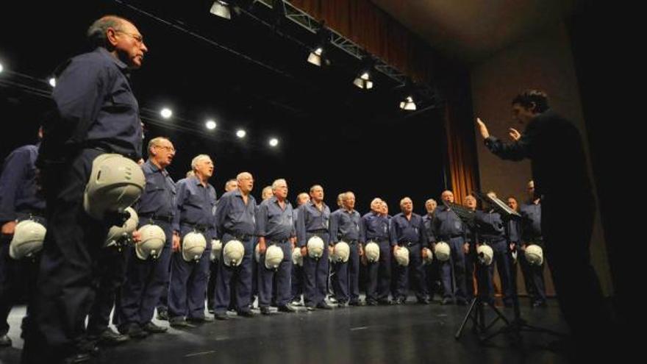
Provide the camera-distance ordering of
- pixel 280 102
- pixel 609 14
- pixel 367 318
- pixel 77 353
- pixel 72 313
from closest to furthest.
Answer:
1. pixel 72 313
2. pixel 77 353
3. pixel 367 318
4. pixel 609 14
5. pixel 280 102

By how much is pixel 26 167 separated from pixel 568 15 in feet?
30.8

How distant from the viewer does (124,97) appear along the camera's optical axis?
1.83 m

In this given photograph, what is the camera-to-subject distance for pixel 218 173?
10688 millimetres

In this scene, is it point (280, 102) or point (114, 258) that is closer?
point (114, 258)

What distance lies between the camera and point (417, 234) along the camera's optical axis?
692 cm

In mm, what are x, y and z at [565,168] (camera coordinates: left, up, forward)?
(-1618, 93, 2404)

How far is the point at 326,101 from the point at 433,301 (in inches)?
227

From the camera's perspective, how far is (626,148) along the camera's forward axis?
493 cm

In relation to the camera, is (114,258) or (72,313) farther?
(114,258)

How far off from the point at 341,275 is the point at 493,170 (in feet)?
15.8

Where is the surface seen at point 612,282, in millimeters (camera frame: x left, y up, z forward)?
(-4730, -1635, 5887)

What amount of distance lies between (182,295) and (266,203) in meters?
1.85

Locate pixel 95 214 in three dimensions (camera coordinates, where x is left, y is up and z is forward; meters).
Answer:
(1.01, -0.14, 1.59)

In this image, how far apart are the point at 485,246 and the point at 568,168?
11.5 ft

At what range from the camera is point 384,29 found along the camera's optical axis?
23.4 feet

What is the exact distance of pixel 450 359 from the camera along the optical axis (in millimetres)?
2395

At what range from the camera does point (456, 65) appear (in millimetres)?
9188

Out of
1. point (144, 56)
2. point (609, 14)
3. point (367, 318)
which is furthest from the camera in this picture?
point (144, 56)

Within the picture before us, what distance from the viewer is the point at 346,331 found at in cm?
356

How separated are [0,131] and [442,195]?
821 centimetres

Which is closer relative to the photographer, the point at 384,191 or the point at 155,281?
the point at 155,281

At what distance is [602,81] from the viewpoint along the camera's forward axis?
542 cm
